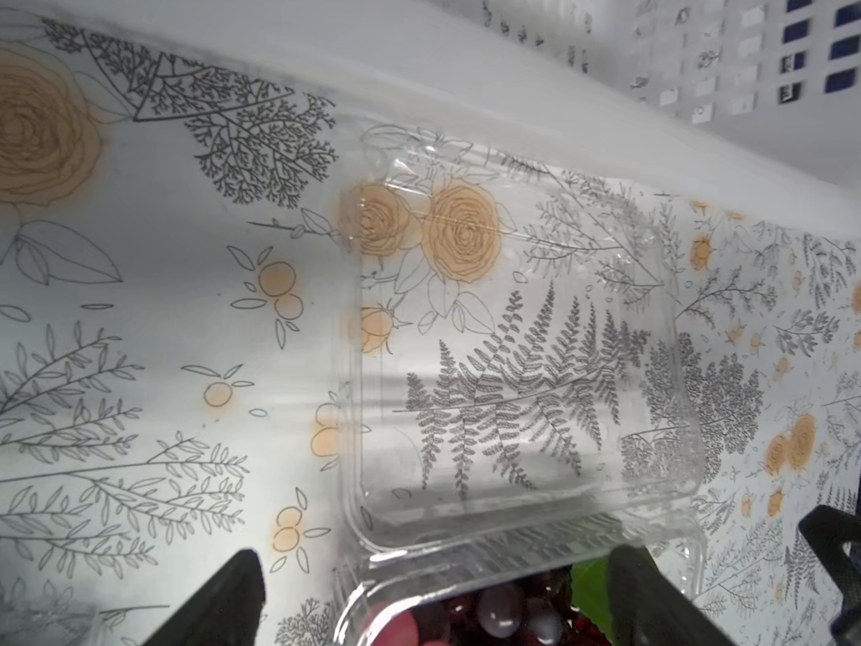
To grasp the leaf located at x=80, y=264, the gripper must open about 0.5 inches.
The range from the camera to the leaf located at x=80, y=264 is 4.9 inches.
